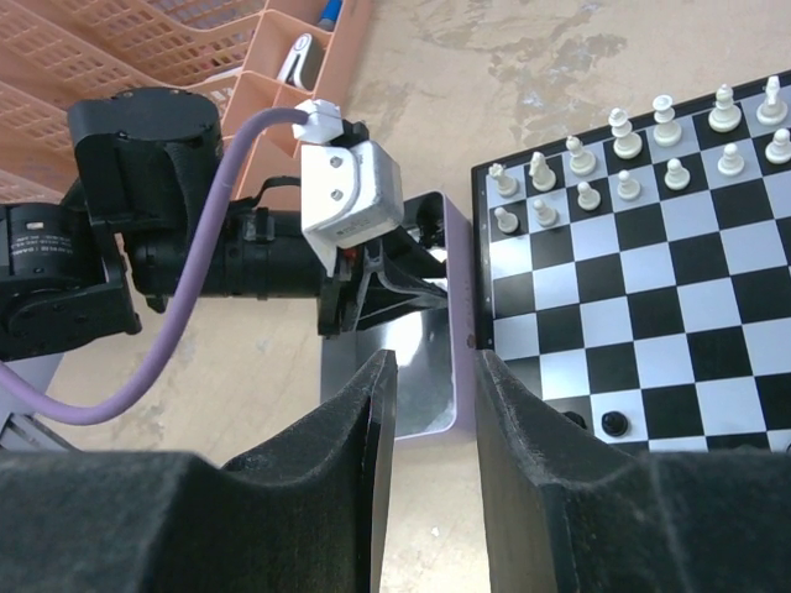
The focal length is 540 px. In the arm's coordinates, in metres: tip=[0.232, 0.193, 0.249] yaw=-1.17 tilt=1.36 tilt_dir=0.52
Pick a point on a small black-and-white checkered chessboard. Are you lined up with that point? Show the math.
Small black-and-white checkered chessboard: pixel (726, 308)
Spot straight below the gripper: (608, 464)
Gap right in the picture ≈ 0.082 m
Gap up in the picture ≈ 0.087 m
Picture right, in the arm's axes = (cos(yaw), sin(yaw)) = (cos(-1.17), sin(-1.17)) = (0.390, -0.921)
Picture up, in the arm's axes = (-sin(yaw), cos(yaw)) = (0.921, 0.390)
Move = gap right × picture right + gap up × picture up = 0.082 × (0.390, -0.921) + 0.087 × (0.921, 0.390) = (0.112, -0.042) m
New position = tip + move = (0.232, 0.193) + (0.112, -0.042) = (0.344, 0.151) m
Length of the move = √(0.112² + (-0.042)²) = 0.120 m
Lined up (within 0.02 m)? 0.120 ≥ 0.02, so no
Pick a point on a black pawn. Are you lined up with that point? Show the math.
Black pawn: pixel (613, 420)
Spot straight below the gripper: (608, 464)
Gap right in the picture ≈ 0.007 m
Gap up in the picture ≈ 0.025 m
Picture right, in the arm's axes = (cos(yaw), sin(yaw)) = (cos(-1.17), sin(-1.17)) = (0.390, -0.921)
Picture up, in the arm's axes = (-sin(yaw), cos(yaw)) = (0.921, 0.390)
Move = gap right × picture right + gap up × picture up = 0.007 × (0.390, -0.921) + 0.025 × (0.921, 0.390) = (0.026, 0.003) m
New position = tip + move = (0.232, 0.193) + (0.026, 0.003) = (0.258, 0.196) m
Length of the move = √(0.026² + 0.003²) = 0.026 m
Lined up (within 0.02 m)? 0.026 ≥ 0.02, so no
